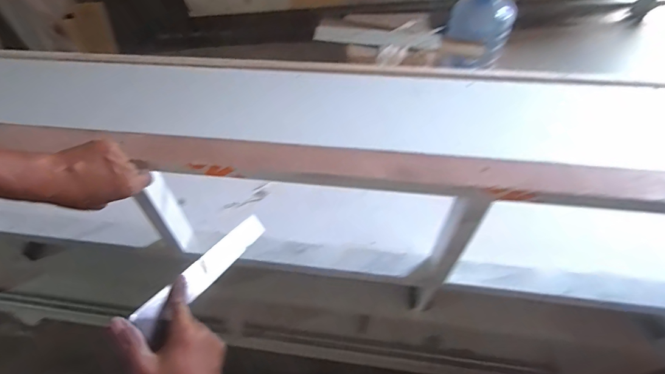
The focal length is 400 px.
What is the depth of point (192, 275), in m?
0.598
